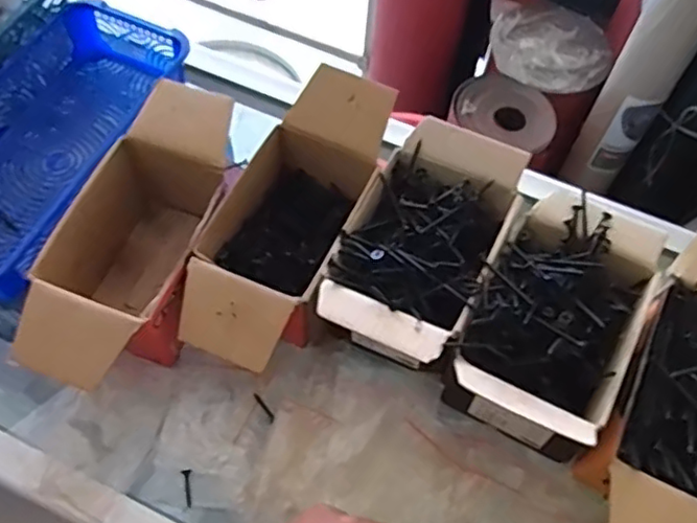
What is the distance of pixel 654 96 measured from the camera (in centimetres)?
124.8

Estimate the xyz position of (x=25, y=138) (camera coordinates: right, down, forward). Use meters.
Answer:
(-0.291, -0.110, 0.594)

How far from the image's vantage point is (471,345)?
39.0 centimetres

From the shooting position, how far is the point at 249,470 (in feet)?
1.399

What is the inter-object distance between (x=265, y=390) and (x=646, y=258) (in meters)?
0.264

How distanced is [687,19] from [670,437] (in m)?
0.943

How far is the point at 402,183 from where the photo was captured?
0.465 m

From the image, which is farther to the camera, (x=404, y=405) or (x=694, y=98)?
(x=694, y=98)

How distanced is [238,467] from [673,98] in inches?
46.17

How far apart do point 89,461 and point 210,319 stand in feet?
0.397

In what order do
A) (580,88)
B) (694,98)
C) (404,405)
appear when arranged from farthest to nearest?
(580,88)
(694,98)
(404,405)

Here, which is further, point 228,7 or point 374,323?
point 228,7

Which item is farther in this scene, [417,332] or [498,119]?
[498,119]

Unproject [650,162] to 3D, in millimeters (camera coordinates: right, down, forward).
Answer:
(641, -210, 1401)

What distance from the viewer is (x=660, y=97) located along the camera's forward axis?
1252mm

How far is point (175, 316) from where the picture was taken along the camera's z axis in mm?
424

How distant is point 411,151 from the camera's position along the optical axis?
46.5 cm

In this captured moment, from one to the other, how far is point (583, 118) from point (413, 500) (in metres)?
1.205

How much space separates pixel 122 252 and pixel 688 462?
1.332 feet

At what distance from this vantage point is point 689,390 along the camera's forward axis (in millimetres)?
399

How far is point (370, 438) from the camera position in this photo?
0.424 m

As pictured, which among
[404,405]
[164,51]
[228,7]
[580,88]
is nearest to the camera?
[404,405]

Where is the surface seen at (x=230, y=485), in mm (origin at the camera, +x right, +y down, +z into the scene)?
(-76, 143, 422)
